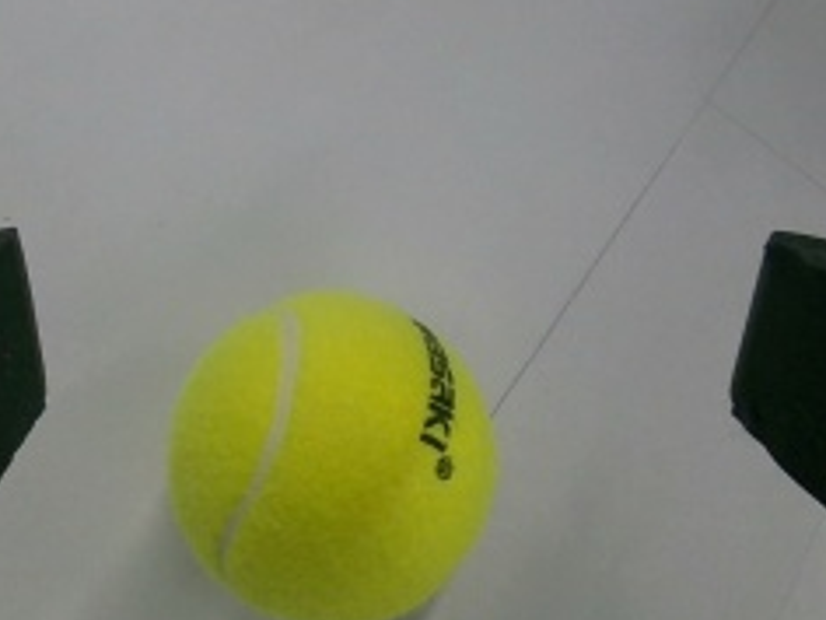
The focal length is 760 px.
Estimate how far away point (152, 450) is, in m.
0.182
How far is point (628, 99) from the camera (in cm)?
25.3
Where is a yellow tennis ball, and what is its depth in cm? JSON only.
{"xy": [330, 450], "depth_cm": 12.5}
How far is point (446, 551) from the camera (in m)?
0.135
